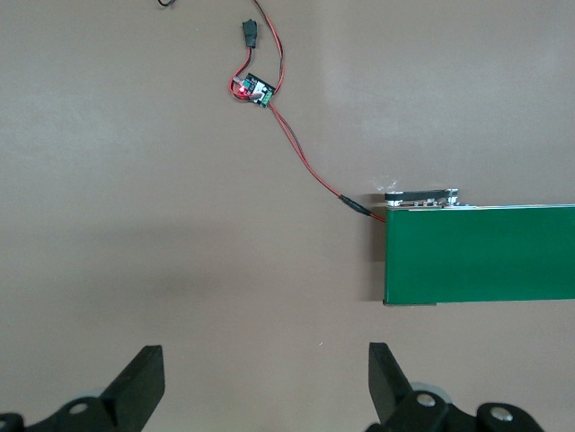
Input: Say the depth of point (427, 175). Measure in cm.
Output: I'd say 58.0 cm.
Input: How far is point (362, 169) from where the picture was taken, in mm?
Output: About 577 mm.
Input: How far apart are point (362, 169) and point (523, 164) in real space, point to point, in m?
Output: I get 0.271 m.
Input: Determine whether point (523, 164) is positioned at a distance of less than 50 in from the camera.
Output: yes
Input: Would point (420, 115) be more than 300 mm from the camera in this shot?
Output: yes
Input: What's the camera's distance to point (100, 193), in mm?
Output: That's 578 mm.
